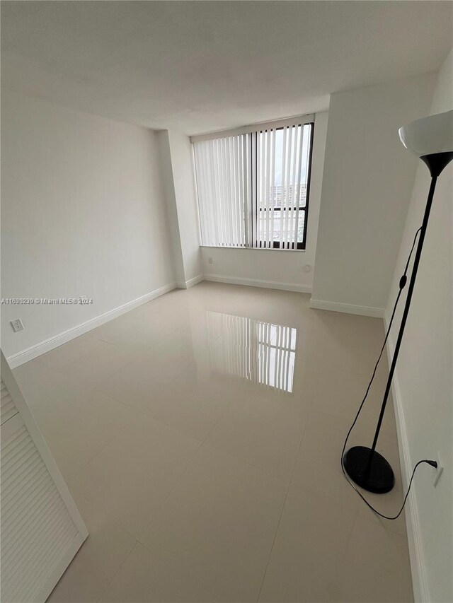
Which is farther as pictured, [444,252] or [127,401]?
[127,401]

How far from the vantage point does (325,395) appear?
1896 millimetres

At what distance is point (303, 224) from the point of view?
3.58m

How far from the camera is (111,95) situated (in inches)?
90.0

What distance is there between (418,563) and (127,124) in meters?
4.43

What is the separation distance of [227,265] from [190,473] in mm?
3429

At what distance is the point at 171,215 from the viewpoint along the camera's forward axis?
3955 mm

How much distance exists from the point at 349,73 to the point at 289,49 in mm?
711

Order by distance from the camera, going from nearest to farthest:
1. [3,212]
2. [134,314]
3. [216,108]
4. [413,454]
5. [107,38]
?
[413,454] → [107,38] → [3,212] → [216,108] → [134,314]

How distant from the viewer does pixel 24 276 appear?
238 cm

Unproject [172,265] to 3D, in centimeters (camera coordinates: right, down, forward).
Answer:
(-95, -63, 427)

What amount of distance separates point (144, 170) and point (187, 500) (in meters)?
3.77

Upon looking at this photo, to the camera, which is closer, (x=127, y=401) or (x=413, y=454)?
(x=413, y=454)

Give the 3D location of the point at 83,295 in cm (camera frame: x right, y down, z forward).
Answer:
(-174, -8, 295)

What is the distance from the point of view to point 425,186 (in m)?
1.96

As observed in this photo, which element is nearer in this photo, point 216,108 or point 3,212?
point 3,212

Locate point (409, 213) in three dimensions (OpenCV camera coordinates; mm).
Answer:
(1857, -898, 2465)

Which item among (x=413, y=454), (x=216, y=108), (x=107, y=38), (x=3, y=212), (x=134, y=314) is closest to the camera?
(x=413, y=454)

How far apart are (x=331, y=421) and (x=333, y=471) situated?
35cm

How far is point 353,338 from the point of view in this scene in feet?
8.49

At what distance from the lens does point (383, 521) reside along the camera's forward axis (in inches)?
45.7

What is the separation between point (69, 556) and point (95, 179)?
324 centimetres

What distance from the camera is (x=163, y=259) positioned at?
4.07m
